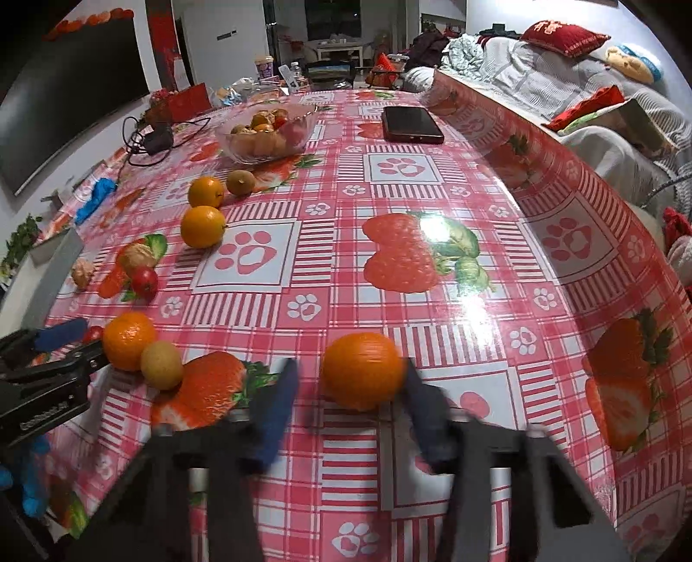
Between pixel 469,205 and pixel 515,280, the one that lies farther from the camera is pixel 469,205.
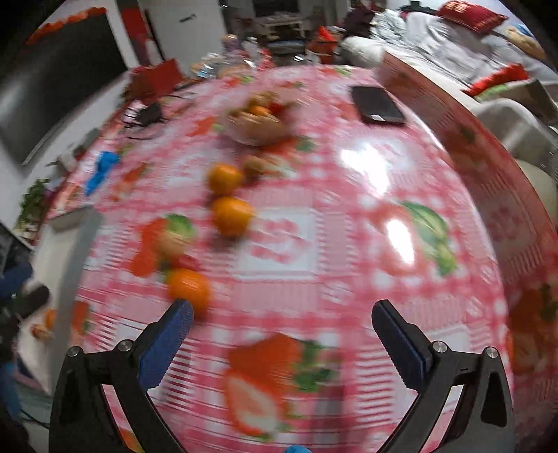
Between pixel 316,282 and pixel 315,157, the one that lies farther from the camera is pixel 315,157.
